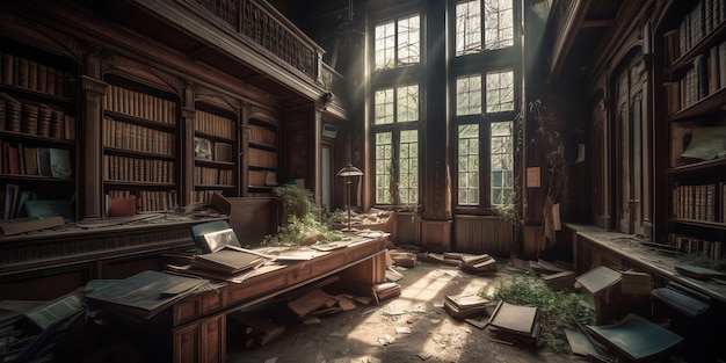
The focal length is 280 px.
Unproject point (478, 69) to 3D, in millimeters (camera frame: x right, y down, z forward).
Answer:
(2723, -2655, 6719)

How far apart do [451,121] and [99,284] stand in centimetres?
673

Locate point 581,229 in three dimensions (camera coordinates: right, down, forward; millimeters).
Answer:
(3530, 768, 4598)

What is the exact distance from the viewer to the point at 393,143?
7.52 meters

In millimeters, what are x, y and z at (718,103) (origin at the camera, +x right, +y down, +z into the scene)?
(2765, -604, 2215)

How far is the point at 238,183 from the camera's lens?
16.9ft

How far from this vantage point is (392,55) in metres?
7.70

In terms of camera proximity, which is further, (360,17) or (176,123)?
(360,17)

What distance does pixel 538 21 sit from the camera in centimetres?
575

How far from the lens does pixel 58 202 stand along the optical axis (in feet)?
10.1

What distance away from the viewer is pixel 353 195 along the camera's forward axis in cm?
777

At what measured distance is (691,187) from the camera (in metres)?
2.49

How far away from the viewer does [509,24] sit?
6516 mm

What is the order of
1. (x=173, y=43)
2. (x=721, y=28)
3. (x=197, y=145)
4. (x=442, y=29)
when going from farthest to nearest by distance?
(x=442, y=29) → (x=197, y=145) → (x=173, y=43) → (x=721, y=28)

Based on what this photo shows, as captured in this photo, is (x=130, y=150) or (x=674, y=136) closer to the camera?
(x=674, y=136)

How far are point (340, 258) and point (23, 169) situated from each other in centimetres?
332

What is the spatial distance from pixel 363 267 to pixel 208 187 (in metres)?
3.02

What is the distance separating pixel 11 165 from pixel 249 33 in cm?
318

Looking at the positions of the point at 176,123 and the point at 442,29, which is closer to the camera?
the point at 176,123

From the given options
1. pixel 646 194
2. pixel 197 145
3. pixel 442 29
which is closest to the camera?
pixel 646 194

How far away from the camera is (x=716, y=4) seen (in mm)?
2127

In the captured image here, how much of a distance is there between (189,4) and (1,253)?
3088mm

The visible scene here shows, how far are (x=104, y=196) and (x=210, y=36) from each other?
2.39 metres
